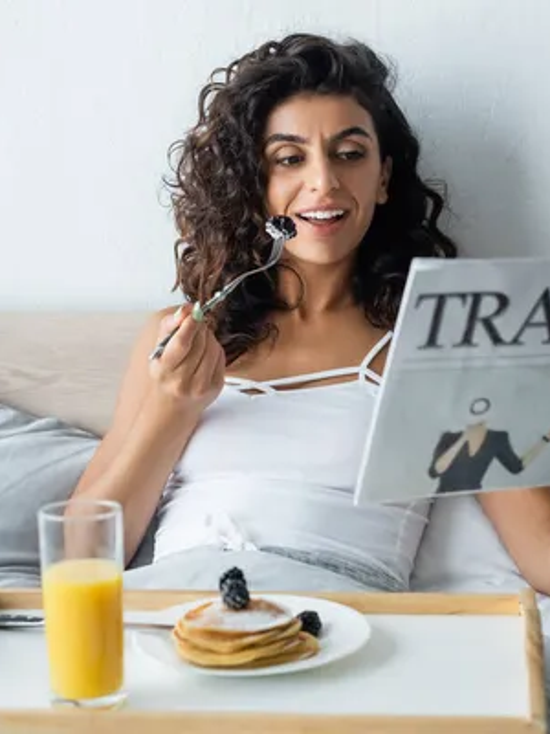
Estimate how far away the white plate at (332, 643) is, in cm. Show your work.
Edges: (145, 654), (369, 621)
Physical span ≈ 17.8 cm
Apparent span = √((369 − 145)² + (654 − 621)²) = 226 px
Focal length ≈ 1420 px
Depth = focal length × physical span ÷ apparent span = 1420 × 17.8 ÷ 226 = 111.8 cm
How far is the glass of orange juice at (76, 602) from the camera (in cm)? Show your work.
Edges: (81, 500), (80, 705)
Physical span ≈ 14.5 cm
Apparent span = √((81 − 80)² + (705 − 500)²) = 205 px
Depth = focal length × physical span ÷ apparent span = 1420 × 14.5 ÷ 205 = 100.4 cm
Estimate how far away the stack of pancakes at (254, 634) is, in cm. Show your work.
Edges: (173, 637), (317, 637)
Physical span ≈ 10.8 cm
Apparent span = 317 − 173 = 144 px
Depth = focal length × physical span ÷ apparent span = 1420 × 10.8 ÷ 144 = 106.5 cm
